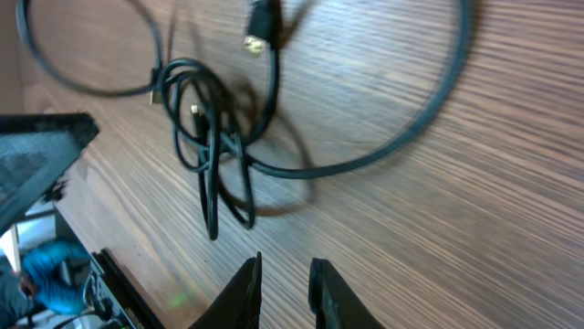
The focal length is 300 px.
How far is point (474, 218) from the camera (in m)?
0.139
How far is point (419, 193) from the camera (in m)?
0.153
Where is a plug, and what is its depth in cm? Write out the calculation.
Pixel: (262, 24)
Edge pixels: (248, 24), (277, 30)
Span in the image = sqrt((277 - 248)^2 + (30 - 24)^2) = 30 px
Physical span: about 1.9 cm
Distance from the camera = focal length * physical span / span in the image = 300 * 1.9 / 30 = 19.0 cm
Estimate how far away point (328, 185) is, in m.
0.185
